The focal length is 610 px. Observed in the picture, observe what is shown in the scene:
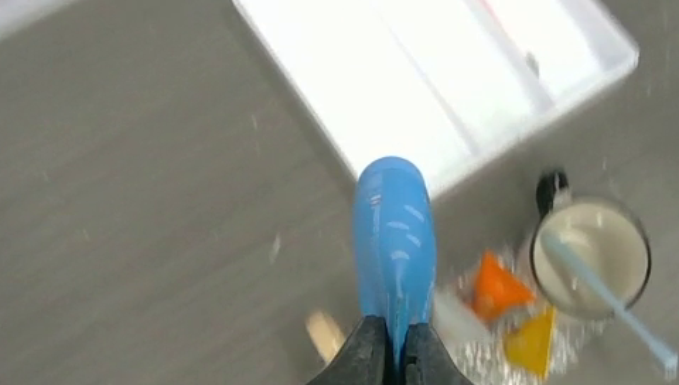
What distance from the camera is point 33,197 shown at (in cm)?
60.3

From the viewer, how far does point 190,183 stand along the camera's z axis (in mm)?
589

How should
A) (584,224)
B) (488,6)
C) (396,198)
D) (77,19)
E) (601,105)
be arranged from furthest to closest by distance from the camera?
1. (77,19)
2. (488,6)
3. (601,105)
4. (584,224)
5. (396,198)

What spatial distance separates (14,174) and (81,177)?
65 mm

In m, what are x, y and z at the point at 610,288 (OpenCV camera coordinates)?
(0.202, 0.071, 0.433)

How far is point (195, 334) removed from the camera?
0.548 metres

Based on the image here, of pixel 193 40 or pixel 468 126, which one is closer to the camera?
pixel 468 126

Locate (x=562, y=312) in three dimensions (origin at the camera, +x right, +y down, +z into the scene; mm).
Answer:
(162, 86, 424)

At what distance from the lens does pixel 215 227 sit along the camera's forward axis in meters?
0.574

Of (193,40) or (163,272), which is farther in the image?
(193,40)

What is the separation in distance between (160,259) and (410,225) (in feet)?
1.479

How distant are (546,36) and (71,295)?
19.86 inches

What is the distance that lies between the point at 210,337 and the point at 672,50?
0.509 meters

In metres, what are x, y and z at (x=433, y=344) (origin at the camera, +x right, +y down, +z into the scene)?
(0.018, 0.029, 0.114)

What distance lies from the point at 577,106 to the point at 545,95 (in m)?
0.033

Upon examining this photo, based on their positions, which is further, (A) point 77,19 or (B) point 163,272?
(A) point 77,19

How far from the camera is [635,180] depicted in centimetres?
53.9

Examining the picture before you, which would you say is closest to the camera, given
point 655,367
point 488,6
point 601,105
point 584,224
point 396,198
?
point 396,198

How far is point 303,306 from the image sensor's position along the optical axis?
1.784 ft

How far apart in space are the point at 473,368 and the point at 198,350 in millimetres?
248

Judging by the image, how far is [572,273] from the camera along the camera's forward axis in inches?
17.81

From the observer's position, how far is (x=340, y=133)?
58.1 centimetres

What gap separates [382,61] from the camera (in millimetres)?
597
